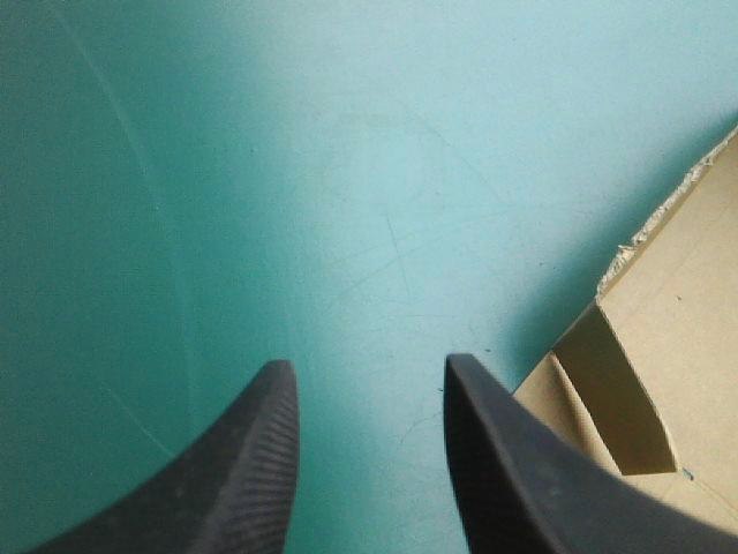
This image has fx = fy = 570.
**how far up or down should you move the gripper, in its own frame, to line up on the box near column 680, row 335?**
12.3 centimeters down.

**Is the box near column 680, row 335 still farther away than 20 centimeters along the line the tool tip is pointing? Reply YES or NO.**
YES.

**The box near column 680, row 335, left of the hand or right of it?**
Right.

